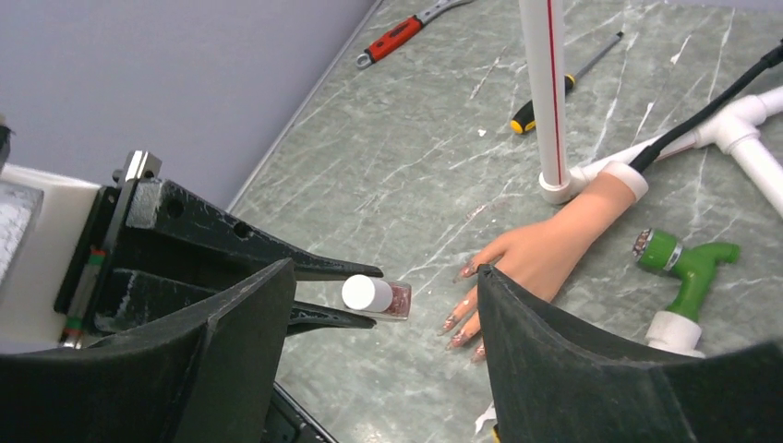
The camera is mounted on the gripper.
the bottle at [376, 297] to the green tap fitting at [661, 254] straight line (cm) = 33.3
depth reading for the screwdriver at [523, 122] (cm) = 51.6
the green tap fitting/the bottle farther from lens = green tap fitting
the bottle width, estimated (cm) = 2.0
